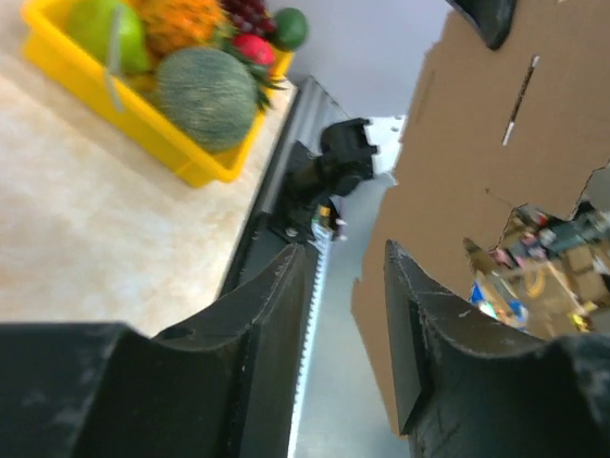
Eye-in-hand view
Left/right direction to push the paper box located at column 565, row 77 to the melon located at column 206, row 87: left.
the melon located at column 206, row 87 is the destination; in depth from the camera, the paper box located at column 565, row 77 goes farther
